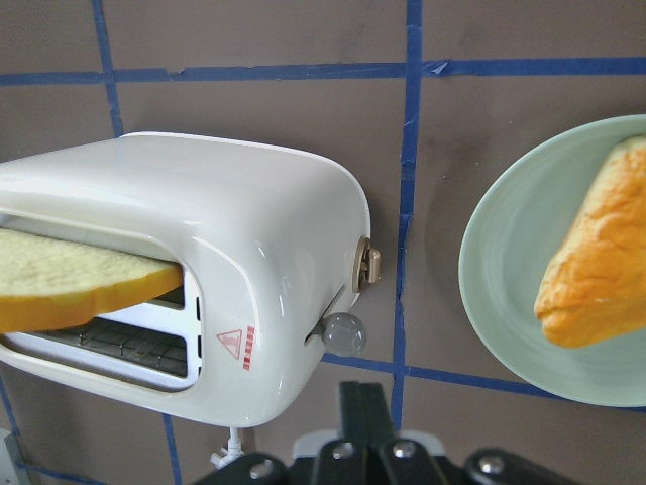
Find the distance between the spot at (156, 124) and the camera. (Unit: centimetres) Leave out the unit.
38.3

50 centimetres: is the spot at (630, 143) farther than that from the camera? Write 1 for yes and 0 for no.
0

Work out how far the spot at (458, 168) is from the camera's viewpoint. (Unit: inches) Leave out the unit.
12.8

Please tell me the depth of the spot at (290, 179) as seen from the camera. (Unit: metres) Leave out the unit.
0.278

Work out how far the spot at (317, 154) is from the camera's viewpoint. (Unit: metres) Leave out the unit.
0.351

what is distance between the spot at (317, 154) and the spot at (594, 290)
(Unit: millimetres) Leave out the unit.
206

